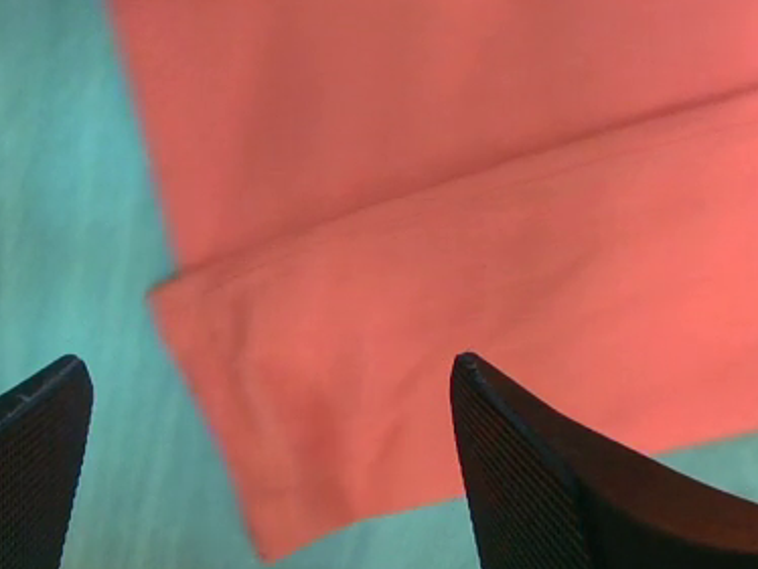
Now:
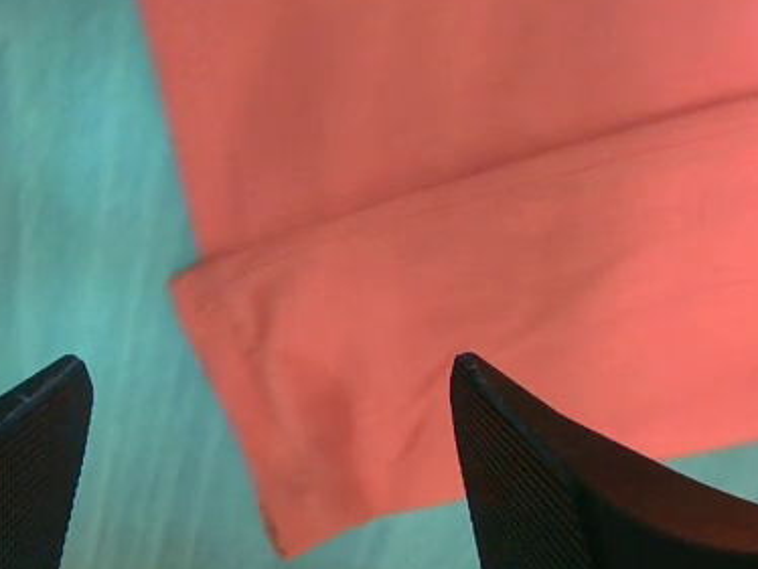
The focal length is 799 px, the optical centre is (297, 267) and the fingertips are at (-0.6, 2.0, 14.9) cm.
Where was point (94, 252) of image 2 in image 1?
[74, 265]
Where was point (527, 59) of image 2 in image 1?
[504, 68]
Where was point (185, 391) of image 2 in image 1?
[166, 401]
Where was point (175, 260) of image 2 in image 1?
[153, 272]
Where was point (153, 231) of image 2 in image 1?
[131, 244]
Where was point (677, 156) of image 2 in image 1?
[650, 159]
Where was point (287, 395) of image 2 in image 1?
[266, 402]
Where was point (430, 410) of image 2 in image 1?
[411, 413]
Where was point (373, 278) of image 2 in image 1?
[349, 285]
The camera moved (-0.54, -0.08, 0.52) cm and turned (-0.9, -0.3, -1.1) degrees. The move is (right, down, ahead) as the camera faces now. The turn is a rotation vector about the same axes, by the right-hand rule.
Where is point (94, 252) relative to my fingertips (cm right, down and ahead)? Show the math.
Same point in image 1: (74, 265)
Lens distortion: small
Without the rotation = (74, 265) rotated by (0.9, 0.3, 1.1) degrees = (79, 248)
Disparity in x = 79 - 94 = -15 px
Pixels from centre = 79 - 297 = -218 px
Depth = (focal length * move right - pixels from centre * move ahead) / disparity = (799 * (-0.54) - (-218) * 0.52) / (-15) = (-431.46 - (-113.36)) / (-15) = -318.1 / (-15) = 21.2 cm
Right of the camera = (x - centre x) * depth / focal length = (94 - 297) * 21.2 / 799 = -5.4 cm
Down from the camera = (y - centre y) * depth / focal length = (252 - 267) * 21.2 / 799 = -0.4 cm
From the fingertips = (right, down, depth) - fingertips = (-5.4, -0.4, 21.2) - (-0.6, 2.0, 14.9) = (-4.8, -2.4, 6.3) cm
Between the fingers? no
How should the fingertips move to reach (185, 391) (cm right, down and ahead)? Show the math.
Same point in image 1: (166, 401)
Lens distortion: small
Without the rotation = (166, 401) rotated by (0.9, 0.3, 1.1) degrees = (168, 386)
Disparity in x = 168 - 185 = -17 px
Pixels from centre = 168 - 297 = -129 px
Depth = (focal length * move right - pixels from centre * move ahead) / disparity = (799 * (-0.54) - (-129) * 0.52) / (-17) = (-431.46 - (-67.08)) / (-17) = -364.38 / (-17) = 21.4 cm
Right of the camera = (x - centre x) * depth / focal length = (185 - 297) * 21.4 / 799 = -3.0 cm
Down from the camera = (y - centre y) * depth / focal length = (391 - 267) * 21.4 / 799 = 3.3 cm
From the fingertips = (right, down, depth) - fingertips = (-3.0, 3.3, 21.4) - (-0.6, 2.0, 14.9) = (-2.4, 1.3, 6.5) cm
Between the fingers? no
